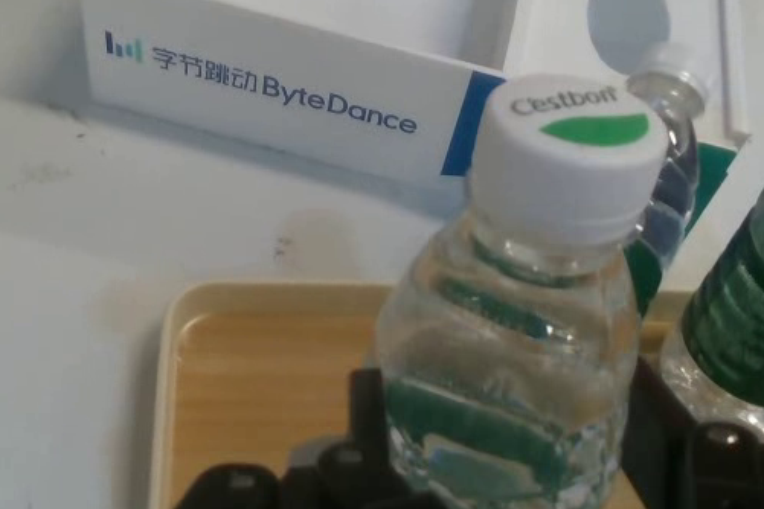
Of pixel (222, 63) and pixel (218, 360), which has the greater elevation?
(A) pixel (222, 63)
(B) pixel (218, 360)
A
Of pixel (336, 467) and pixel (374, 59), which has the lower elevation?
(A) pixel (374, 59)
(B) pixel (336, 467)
A
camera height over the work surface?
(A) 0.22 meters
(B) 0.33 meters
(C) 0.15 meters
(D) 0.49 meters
B
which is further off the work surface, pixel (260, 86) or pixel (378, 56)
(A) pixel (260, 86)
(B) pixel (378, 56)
B
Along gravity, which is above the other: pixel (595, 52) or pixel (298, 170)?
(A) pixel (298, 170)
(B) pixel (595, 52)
B
